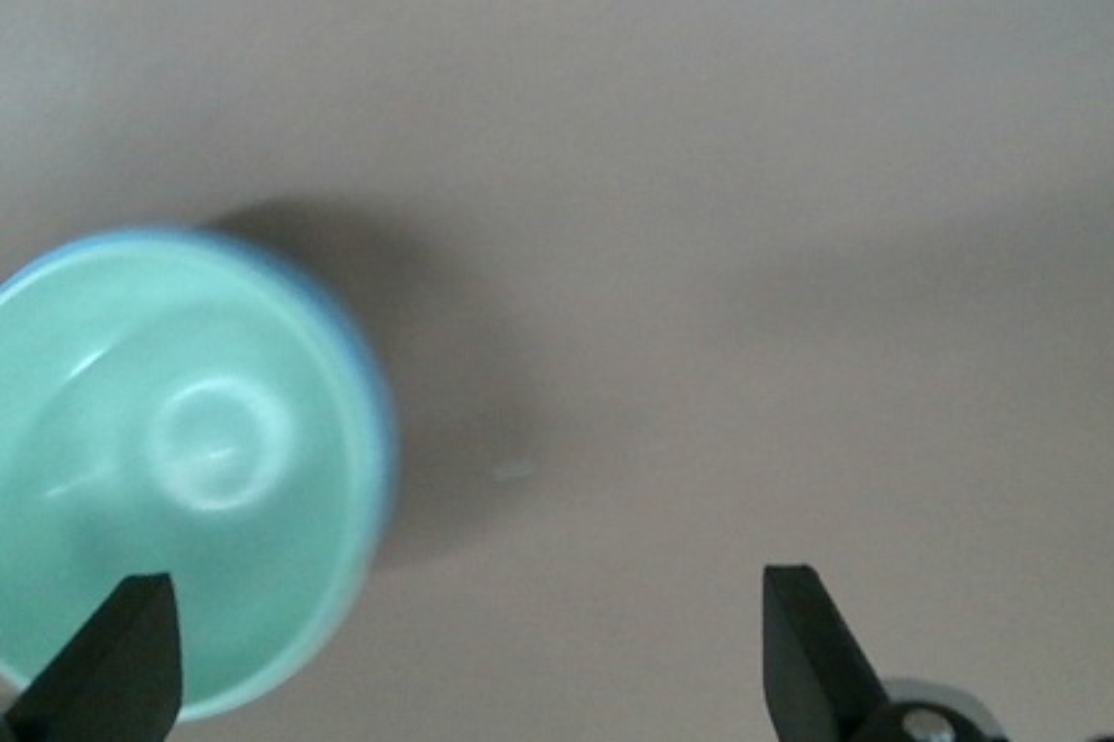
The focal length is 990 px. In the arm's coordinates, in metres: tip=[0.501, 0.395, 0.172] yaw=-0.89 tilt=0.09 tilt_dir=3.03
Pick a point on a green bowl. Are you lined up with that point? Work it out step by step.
Green bowl: at (160, 402)
Spot straight below the gripper: (535, 316)
Gap right in the image ≈ -0.107 m
Gap up in the image ≈ -0.013 m
Image right, in the arm's axes = (cos(yaw), sin(yaw)) = (cos(-0.89), sin(-0.89)) = (0.629, -0.777)
Image up, in the arm's axes = (-sin(yaw), cos(yaw)) = (0.777, 0.629)
Move = gap right * image right + gap up * image up = -0.107 * (0.629, -0.777) + (-0.013) * (0.777, 0.629) = (-0.077, 0.075) m
Goal = tip + move = (0.501, 0.395) + (-0.077, 0.075) = (0.424, 0.470) m
Length of the move = sqrt((-0.077)^2 + 0.075^2) = 0.107 m
Lined up (within 0.02 m)? 0.107 >= 0.02, so no
